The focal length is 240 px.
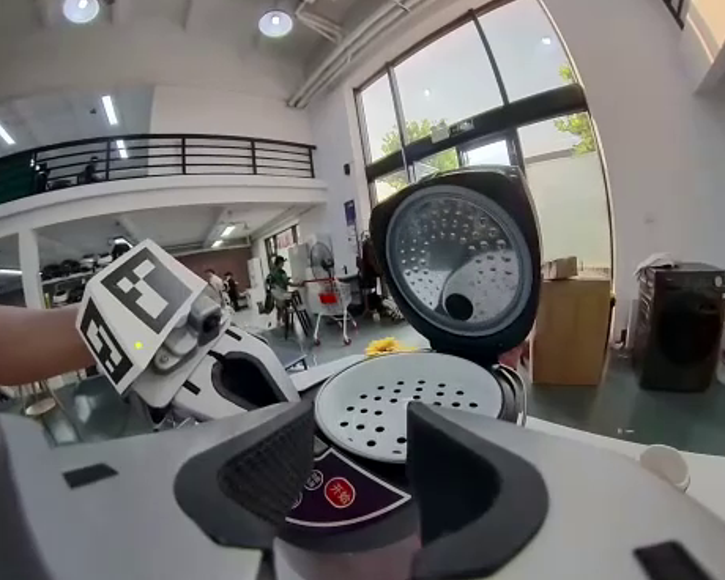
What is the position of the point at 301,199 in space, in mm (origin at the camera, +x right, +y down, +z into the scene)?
(-1188, -1774, 4427)

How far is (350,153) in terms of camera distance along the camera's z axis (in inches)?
156.69

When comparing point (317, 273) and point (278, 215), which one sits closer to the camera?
point (317, 273)

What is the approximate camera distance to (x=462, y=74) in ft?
8.076

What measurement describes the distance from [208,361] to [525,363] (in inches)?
95.22

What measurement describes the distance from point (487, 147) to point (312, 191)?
10.705 ft

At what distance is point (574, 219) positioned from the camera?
81.40 inches

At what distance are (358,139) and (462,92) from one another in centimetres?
203.1

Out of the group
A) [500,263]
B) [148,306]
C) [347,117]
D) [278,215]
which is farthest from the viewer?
[278,215]

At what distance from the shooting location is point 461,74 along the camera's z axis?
248.2cm

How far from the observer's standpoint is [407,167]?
3456 millimetres

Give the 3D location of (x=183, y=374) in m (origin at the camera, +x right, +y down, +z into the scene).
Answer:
(-0.136, 0.065, 0.152)

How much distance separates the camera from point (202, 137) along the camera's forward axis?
10.621ft

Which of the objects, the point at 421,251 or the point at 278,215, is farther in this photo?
the point at 278,215

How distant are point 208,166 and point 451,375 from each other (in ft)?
15.496

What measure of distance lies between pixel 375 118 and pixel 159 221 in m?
5.025

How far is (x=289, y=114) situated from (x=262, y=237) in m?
3.253

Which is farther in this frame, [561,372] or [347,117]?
[347,117]

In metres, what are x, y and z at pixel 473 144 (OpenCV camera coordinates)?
(1.461, -1.913, 2.681)

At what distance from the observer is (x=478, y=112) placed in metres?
2.501

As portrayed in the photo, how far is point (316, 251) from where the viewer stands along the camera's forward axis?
4588 mm

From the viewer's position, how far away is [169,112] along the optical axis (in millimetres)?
2853

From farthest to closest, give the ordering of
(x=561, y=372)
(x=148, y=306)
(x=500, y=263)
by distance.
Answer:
1. (x=561, y=372)
2. (x=500, y=263)
3. (x=148, y=306)
